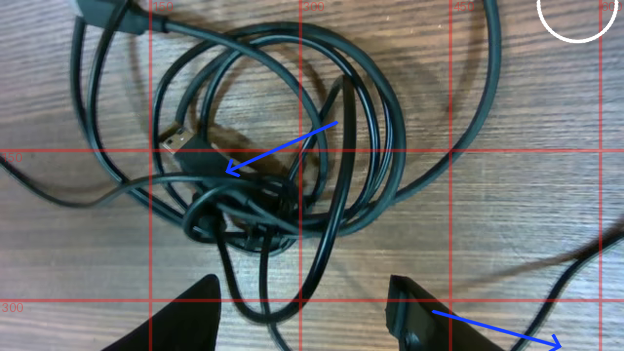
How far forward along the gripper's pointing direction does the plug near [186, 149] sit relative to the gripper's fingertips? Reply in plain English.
Roughly 2.1 inches ahead of the tips.
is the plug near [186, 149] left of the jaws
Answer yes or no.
yes
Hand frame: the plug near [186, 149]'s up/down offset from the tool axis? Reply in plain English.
Target offset 1.0 inches up.
